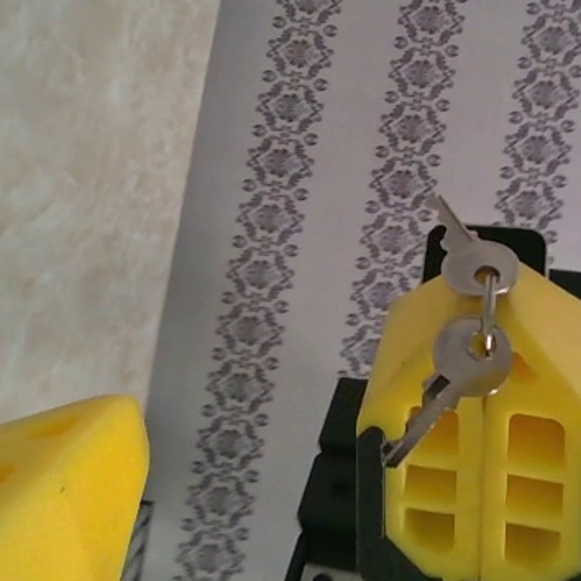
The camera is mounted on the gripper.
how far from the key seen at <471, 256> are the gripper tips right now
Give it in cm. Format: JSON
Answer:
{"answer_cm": 4.0}
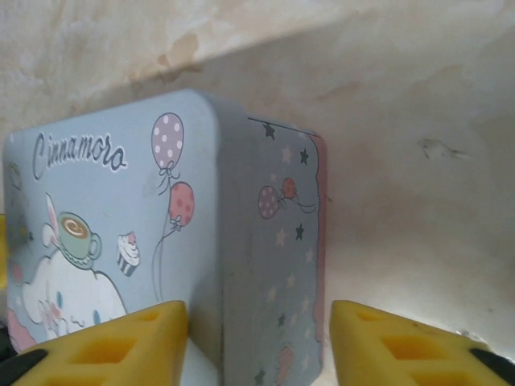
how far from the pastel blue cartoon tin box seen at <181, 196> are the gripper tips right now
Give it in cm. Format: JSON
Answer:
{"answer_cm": 4.2}
